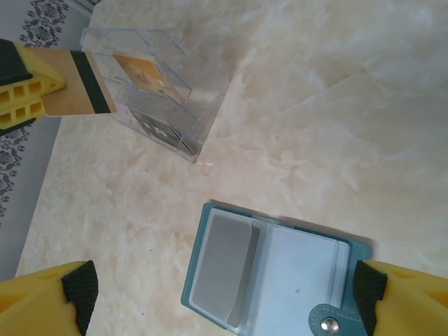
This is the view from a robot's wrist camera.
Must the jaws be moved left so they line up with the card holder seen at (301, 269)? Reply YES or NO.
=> NO
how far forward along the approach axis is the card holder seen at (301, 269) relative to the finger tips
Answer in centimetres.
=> 8.6 cm in the pointing direction.
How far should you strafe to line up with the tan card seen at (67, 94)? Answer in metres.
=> Just about 0.123 m to the left.
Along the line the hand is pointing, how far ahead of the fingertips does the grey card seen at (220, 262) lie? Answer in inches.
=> Something like 4.8 in.
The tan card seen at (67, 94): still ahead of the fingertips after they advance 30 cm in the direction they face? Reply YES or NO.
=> NO
